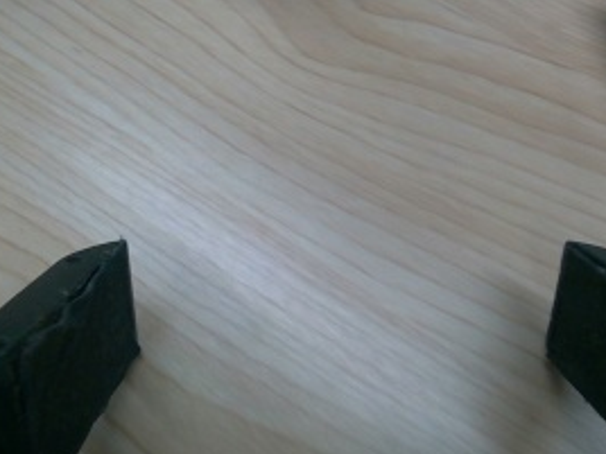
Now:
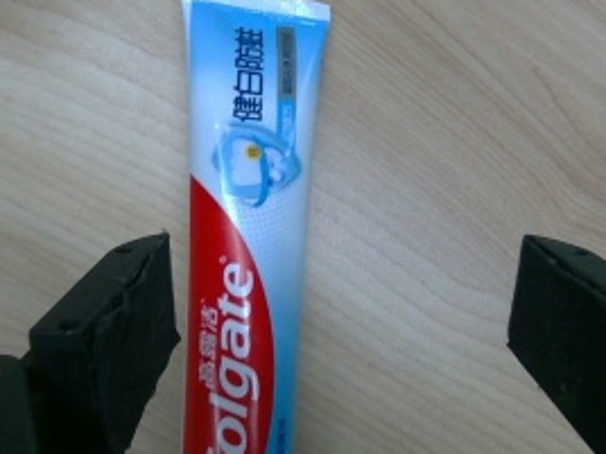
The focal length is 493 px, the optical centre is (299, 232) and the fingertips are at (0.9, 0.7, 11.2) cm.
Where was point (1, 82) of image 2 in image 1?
[362, 98]
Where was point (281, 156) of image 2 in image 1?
out of view
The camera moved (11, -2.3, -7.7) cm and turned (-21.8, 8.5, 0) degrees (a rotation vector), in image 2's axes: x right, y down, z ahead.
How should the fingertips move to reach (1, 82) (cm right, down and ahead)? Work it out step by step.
In image 1: (362, 98)
Lens distortion: small
Without the rotation = (362, 98) rotated by (21.8, -8.5, 0) degrees = (293, -137)
Disparity in x = 293 - 1 = 292 px
Pixels from centre = 293 - 299 = -6 px
Depth = (focal length · move right - pixels from centre · move ahead) / disparity = (493 · 11 - (-6) · (-7.7)) / 292 = (5423 - 46.2) / 292 = 5376.8 / 292 = 18.4 cm
Right of the camera ≈ -11.3 cm
Down from the camera ≈ -5.7 cm
Offset = (right, down, depth) - fingertips = (-11.3, -5.7, 18.4) - (0.9, 0.7, 11.2) = (-12.2, -6.4, 7.2) cm
Would the fingertips close on that exact spot? no
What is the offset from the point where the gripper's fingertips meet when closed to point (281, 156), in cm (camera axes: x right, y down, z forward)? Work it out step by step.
In image 1: out of view, so can't triangulate
Estimated depth ≈ 17.3 cm
Right of the camera = (x - centre x) · depth / focal length = (281 - 299) · 17.3 / 493 = -0.6 cm
Down from the camera = (y - centre y) · depth / focal length = (156 - 232) · 17.3 / 493 = -2.7 cm
Offset = (right, down, depth) - fingertips = (-0.6, -2.7, 17.3) - (0.9, 0.7, 11.2) = (-1.5, -3.4, 6.1) cm
Would the fingertips close on that exact spot? no
